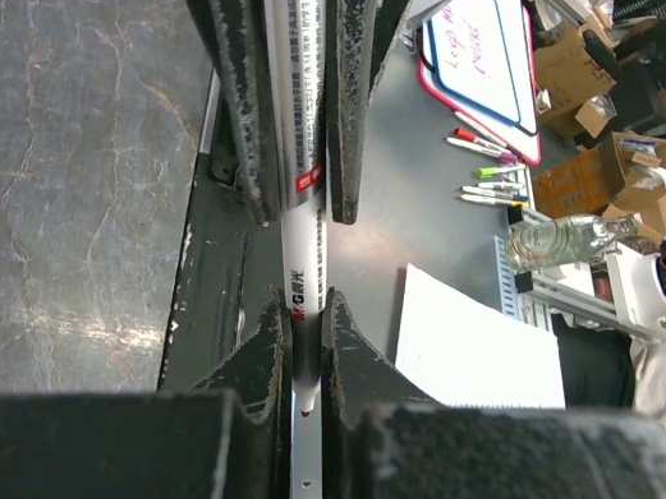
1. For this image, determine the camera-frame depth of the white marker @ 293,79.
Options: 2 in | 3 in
3 in
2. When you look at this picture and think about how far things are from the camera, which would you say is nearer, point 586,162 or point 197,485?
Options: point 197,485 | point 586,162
point 197,485
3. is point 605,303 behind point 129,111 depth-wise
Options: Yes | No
Yes
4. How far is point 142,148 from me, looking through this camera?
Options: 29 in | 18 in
18 in
